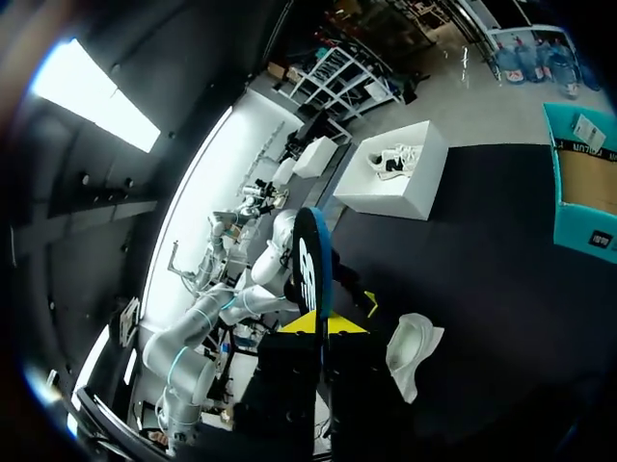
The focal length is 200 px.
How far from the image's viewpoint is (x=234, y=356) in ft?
11.406

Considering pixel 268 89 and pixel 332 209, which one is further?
pixel 268 89

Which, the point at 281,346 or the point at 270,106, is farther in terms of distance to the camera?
the point at 270,106

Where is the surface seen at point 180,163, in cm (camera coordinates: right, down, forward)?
(-319.7, -166.2, 351.2)

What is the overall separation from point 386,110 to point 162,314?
6.967m

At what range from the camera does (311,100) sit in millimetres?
3989

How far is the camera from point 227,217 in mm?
1454

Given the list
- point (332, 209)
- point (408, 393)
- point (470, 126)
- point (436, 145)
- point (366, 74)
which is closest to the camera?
point (408, 393)

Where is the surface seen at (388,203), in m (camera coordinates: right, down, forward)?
(0.199, -0.101, 0.585)

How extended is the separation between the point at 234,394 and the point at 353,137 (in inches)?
216.51

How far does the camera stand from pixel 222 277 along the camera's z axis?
13.355 ft

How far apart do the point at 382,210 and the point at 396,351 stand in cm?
45.7

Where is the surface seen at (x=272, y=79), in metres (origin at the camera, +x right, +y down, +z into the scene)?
(-1.263, -3.936, 3.808)

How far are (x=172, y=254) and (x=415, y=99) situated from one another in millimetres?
3743

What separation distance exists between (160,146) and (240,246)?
2933 mm

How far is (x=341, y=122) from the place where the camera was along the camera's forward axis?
4.352 meters

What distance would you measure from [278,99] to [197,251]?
411.1 centimetres

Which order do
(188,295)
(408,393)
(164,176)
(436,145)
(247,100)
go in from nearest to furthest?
(408,393) → (436,145) → (164,176) → (247,100) → (188,295)

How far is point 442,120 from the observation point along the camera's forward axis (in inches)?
67.12

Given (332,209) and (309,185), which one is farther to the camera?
(309,185)

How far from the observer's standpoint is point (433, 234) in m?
0.517

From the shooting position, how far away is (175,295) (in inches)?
157.46

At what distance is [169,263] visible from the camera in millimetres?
1635
